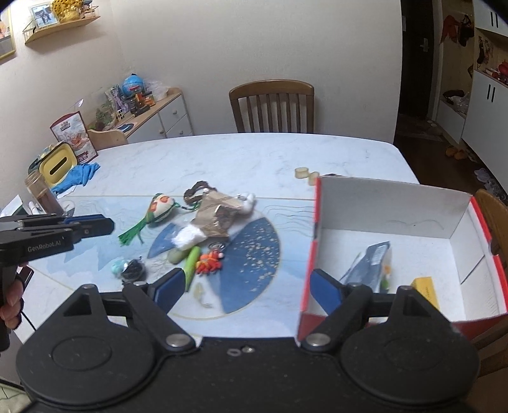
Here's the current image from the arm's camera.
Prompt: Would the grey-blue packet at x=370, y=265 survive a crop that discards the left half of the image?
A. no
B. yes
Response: B.

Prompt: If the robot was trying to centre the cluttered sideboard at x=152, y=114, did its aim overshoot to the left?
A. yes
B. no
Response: B.

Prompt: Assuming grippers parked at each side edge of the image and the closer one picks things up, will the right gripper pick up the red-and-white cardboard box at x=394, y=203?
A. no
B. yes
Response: B.

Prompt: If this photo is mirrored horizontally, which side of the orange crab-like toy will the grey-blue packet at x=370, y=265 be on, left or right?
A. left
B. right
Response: A.

